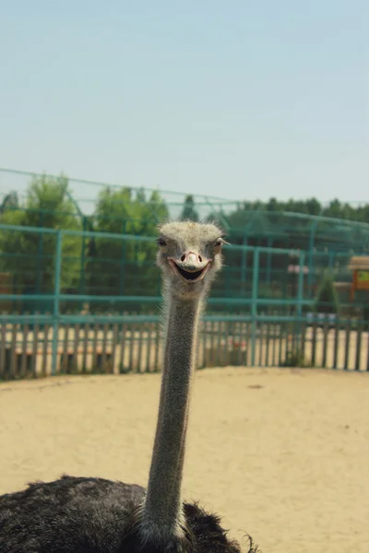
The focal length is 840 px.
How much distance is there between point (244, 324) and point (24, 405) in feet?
21.9

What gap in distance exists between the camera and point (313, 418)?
8531 millimetres

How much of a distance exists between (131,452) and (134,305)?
1179cm

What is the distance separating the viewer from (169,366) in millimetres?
2814

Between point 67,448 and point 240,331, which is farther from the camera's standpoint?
point 240,331

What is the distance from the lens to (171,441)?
8.91 feet

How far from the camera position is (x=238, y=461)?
6453mm

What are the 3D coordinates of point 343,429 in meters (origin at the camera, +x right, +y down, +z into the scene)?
(1.53, 1.47, 8.02)

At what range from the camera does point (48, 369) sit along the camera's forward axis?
11.2 metres

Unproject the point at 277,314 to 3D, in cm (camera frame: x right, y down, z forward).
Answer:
(165, 68, 1484)

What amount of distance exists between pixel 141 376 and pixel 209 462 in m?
4.91

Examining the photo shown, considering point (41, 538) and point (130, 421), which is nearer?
point (41, 538)

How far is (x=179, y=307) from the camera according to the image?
286 centimetres

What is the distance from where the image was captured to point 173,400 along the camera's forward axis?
9.04 feet

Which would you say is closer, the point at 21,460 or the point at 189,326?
the point at 189,326

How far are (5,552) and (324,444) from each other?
470cm

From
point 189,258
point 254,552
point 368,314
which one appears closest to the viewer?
point 189,258

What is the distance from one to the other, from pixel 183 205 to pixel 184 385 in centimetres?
1520

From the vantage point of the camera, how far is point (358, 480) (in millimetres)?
6031

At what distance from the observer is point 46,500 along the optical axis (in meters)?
3.23

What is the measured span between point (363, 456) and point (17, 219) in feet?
41.0

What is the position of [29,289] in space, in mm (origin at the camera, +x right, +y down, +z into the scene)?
(-3203, 277, 17328)

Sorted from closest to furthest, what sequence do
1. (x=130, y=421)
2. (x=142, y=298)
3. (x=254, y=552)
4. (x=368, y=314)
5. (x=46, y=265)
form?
(x=254, y=552) → (x=130, y=421) → (x=142, y=298) → (x=46, y=265) → (x=368, y=314)
